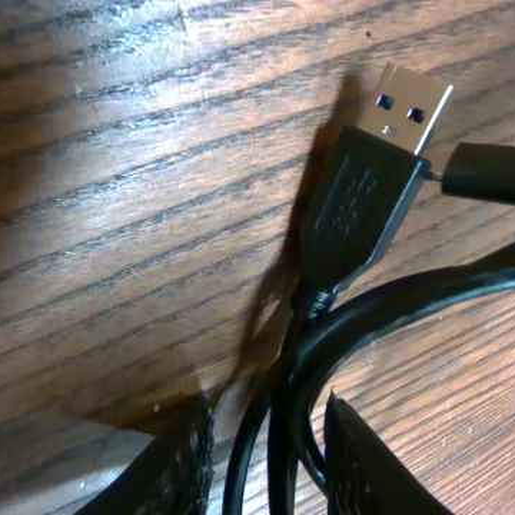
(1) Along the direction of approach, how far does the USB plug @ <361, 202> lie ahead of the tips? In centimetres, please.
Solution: 1.0 centimetres
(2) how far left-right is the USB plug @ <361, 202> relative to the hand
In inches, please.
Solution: right 0.7 inches
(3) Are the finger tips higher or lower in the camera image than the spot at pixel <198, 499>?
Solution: higher
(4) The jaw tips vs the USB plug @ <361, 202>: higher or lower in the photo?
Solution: lower
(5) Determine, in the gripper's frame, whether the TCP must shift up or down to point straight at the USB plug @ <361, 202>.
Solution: up
